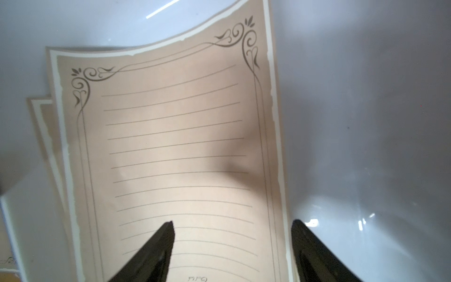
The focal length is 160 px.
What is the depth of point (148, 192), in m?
0.150
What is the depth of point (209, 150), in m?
0.131
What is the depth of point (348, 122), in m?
0.102
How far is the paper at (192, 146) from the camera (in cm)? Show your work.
Physical size ≈ 18.3 cm
Edges: (62, 157), (276, 139)
Size in the image = √((276 − 62)² + (157 − 139)²) = 215 px
Distance = focal length × physical size / size in the image = 160 × 18.3 / 215 = 13.6 cm
